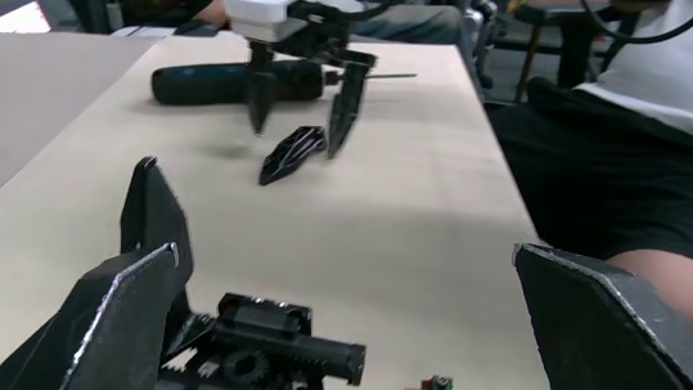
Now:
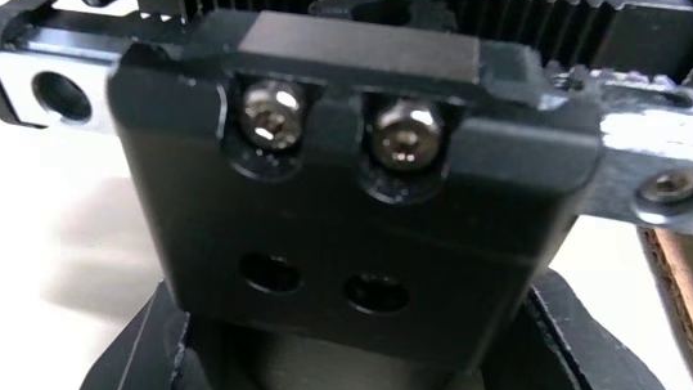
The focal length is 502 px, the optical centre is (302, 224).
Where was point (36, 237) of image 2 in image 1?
out of view
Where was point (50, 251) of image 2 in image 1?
out of view
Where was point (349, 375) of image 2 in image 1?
out of view
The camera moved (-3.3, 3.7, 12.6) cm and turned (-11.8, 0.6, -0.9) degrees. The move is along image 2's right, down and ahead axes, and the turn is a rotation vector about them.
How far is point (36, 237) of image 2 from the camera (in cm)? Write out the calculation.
Match in image 1: out of view, so can't triangulate
Depth ≈ 11.0 cm
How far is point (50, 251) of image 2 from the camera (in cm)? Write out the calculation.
Match in image 1: out of view, so can't triangulate
Depth ≈ 10.7 cm
